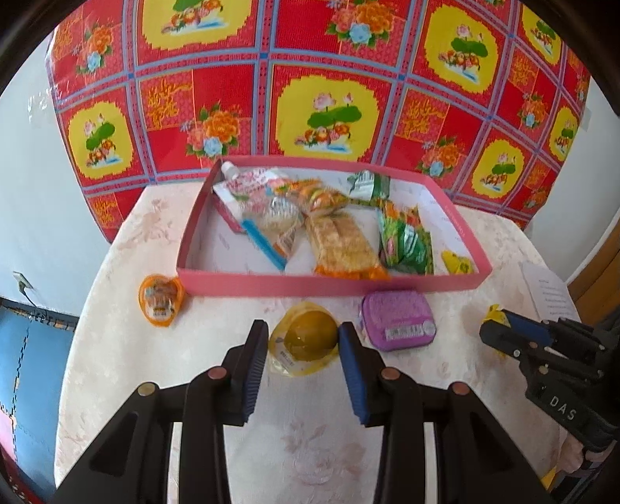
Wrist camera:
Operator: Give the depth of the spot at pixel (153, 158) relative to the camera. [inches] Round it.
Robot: approx. 9 in
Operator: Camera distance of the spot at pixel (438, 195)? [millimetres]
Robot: approx. 280 mm
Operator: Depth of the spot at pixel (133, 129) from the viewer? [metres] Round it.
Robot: approx. 0.20 m
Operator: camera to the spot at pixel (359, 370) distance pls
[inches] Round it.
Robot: approx. 3 in
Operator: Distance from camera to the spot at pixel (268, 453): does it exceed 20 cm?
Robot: no
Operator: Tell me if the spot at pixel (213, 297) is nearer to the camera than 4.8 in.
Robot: no
